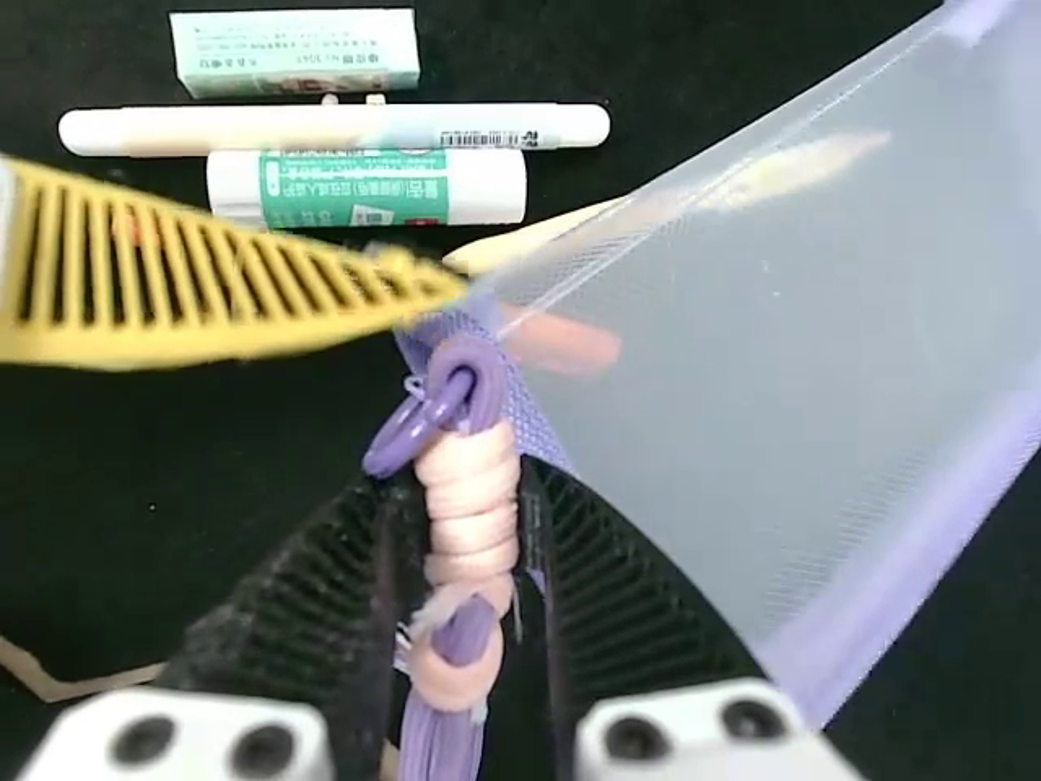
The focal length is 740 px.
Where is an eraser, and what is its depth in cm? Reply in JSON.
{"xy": [295, 49], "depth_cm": 19.4}
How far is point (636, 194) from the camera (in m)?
0.213
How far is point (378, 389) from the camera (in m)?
0.220
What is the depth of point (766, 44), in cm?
22.5
